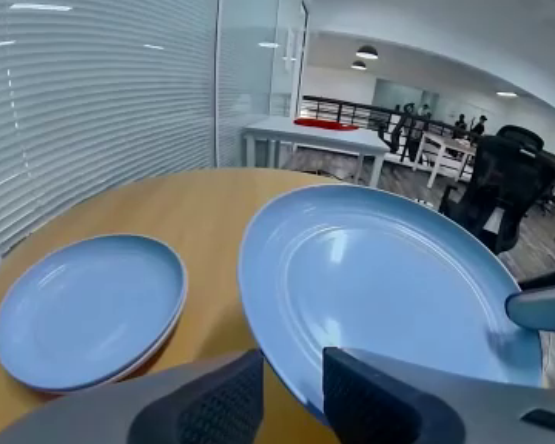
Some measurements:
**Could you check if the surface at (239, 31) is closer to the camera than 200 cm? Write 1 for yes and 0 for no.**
1

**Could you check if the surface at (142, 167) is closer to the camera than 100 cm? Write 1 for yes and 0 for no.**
1

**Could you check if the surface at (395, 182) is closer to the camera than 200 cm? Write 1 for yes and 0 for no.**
0

